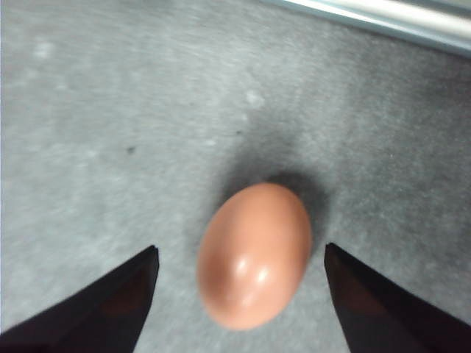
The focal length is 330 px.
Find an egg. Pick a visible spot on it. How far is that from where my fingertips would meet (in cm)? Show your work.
Where the fingertips would meet: pixel (243, 255), depth ≈ 12.3 cm
Egg: pixel (254, 254), depth ≈ 12.0 cm
Forward = object depth - fingertip depth = 12.0 - 12.3 = -0.3 cm
Right of the fingertips ≈ 0.4 cm
Down from the fingertips ≈ -0.1 cm
Total distance = √(forward² + right² + down²) = √((-0.3)² + 0.4² + (-0.1)²) = 0.5 cm
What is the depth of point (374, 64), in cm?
15.7
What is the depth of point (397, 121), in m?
0.152
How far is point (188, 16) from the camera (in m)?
0.176
